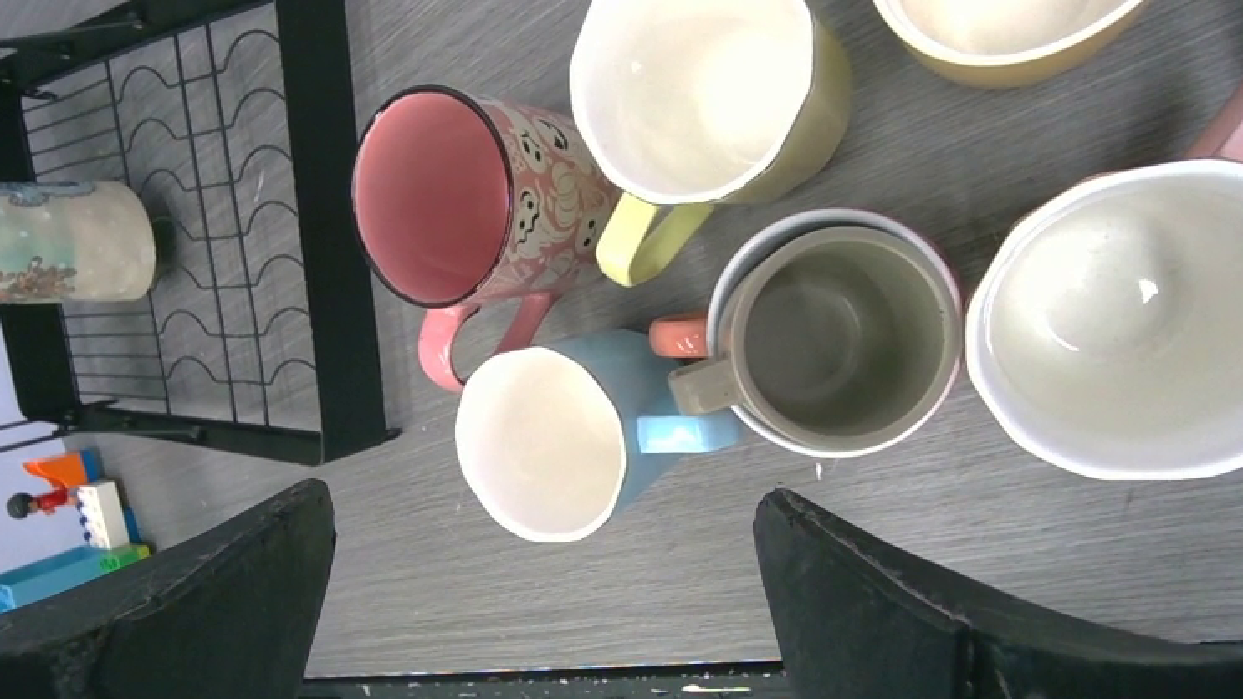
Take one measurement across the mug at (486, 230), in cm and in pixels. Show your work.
True span ≈ 12.4 cm
Endpoints: (397, 96), (544, 316)
Span in pixels = √((544 − 397)² + (316 − 96)²) = 265 px
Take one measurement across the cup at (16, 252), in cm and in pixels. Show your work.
True span ≈ 8.0 cm
Endpoints: (15, 184), (18, 303)
Span in pixels = √((18 − 15)² + (303 − 184)²) = 119 px
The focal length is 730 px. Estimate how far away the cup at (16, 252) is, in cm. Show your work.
Distance = focal length × true span / span in pixels = 730 × 8.0 / 119 = 49.1 cm
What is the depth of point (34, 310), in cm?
63.6
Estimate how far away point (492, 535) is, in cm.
46.8
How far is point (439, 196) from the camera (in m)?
0.32
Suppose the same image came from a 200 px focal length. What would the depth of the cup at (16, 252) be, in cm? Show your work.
Distance = focal length × true span / span in pixels = 200 × 8.0 / 119 = 13.4 cm
